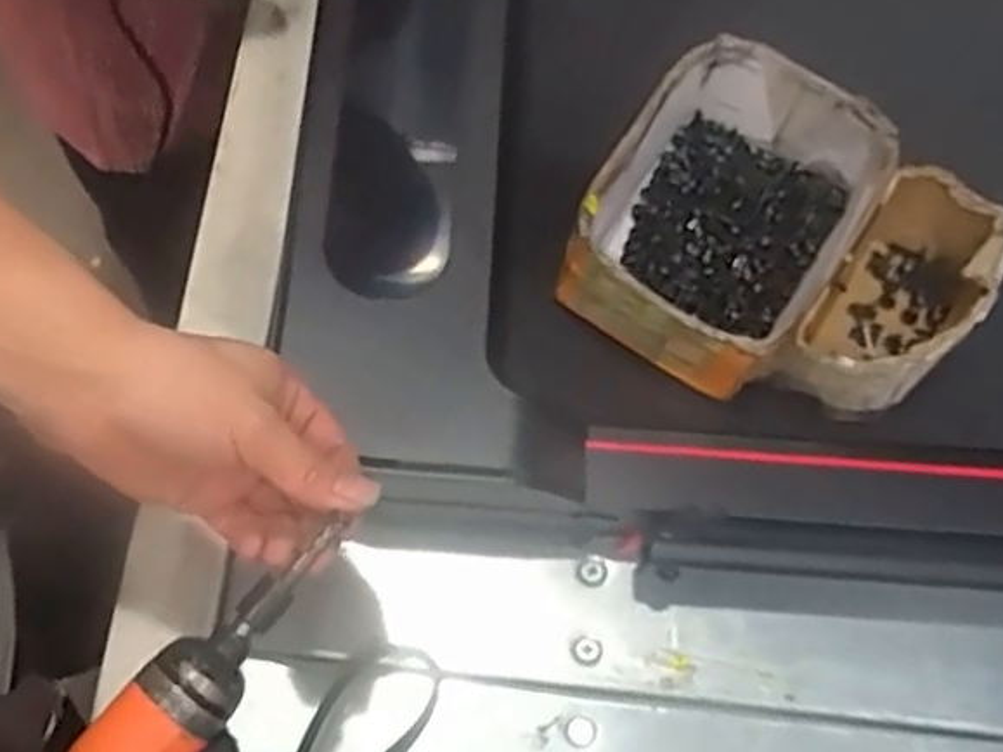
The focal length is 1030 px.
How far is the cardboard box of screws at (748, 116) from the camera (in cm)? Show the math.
Endpoints: (816, 74), (633, 355)
Actual span: about 19.9 cm
Apparent span = sqrt((816 - 633)^2 + (355 - 74)^2) = 335 px
Distance = focal length * actual span / apparent span = 1030 * 19.9 / 335 = 61.2 cm
